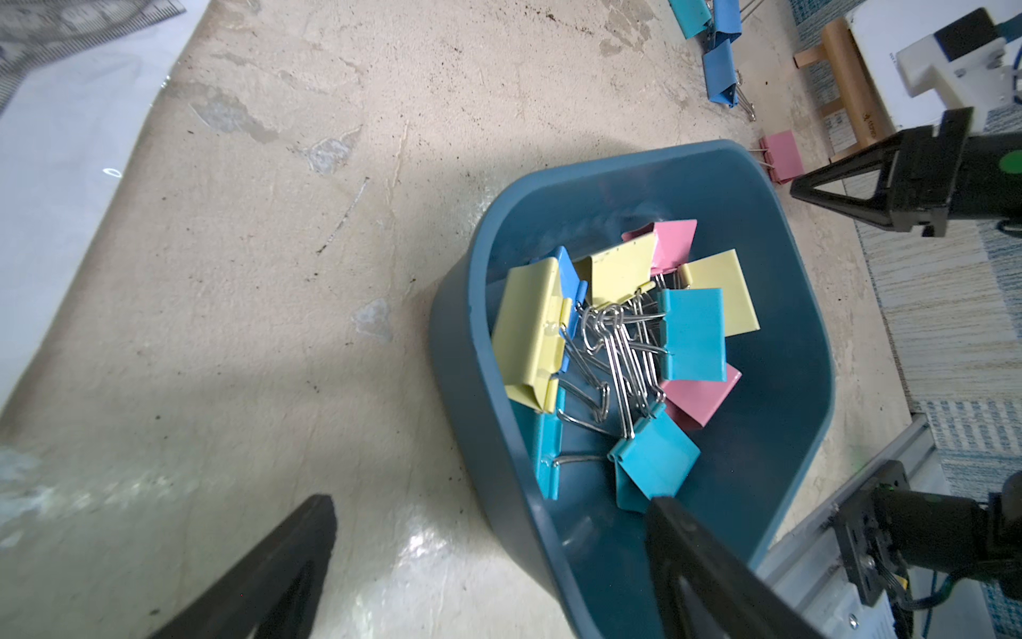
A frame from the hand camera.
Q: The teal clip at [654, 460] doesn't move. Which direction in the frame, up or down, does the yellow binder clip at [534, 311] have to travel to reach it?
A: Down.
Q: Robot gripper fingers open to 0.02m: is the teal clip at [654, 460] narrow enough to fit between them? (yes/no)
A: No.
